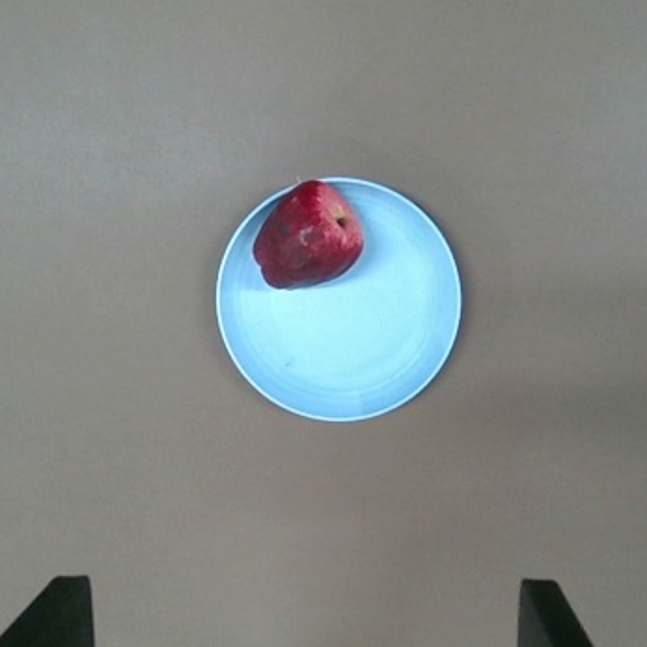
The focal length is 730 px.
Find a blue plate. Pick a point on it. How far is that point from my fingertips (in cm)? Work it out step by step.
Where the fingertips would meet: at (305, 622), depth ≈ 16.4 cm
Blue plate: at (355, 330), depth ≈ 60.8 cm
Forward = object depth - fingertip depth = 60.8 - 16.4 = 44.4 cm
Right of the fingertips ≈ 1.4 cm
Down from the fingertips ≈ -7.8 cm
Distance = sqrt(forward^2 + right^2 + down^2) = sqrt(44.4^2 + 1.4^2 + (-7.8)^2) = 45.1 cm
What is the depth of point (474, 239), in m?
0.594
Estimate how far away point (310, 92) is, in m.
0.576
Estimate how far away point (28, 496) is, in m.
0.654
